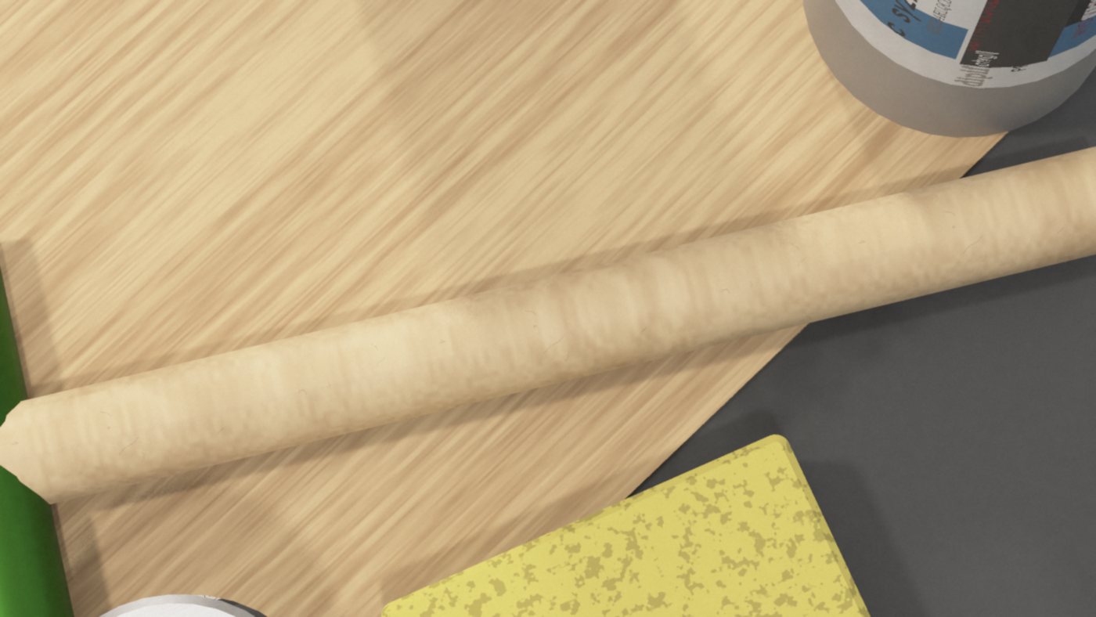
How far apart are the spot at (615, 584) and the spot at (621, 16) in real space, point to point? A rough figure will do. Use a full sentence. The spot at (615, 584) and the spot at (621, 16) sit about 15cm from each other.
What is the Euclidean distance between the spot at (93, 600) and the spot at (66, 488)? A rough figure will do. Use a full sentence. The spot at (93, 600) and the spot at (66, 488) are 3cm apart.
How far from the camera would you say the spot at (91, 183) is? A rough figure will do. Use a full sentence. As far as I can tell, the spot at (91, 183) is 74cm from the camera.
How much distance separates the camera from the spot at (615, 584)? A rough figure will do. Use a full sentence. The distance between the lens and the spot at (615, 584) is 68cm.
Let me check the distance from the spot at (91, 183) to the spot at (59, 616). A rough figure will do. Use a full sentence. The distance separating the spot at (91, 183) and the spot at (59, 616) is roughly 11cm.
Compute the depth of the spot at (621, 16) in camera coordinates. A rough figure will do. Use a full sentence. The scene depth at the spot at (621, 16) is 75cm.
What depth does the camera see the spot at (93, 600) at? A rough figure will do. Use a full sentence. From where the picture was taken, the spot at (93, 600) is about 71cm away.
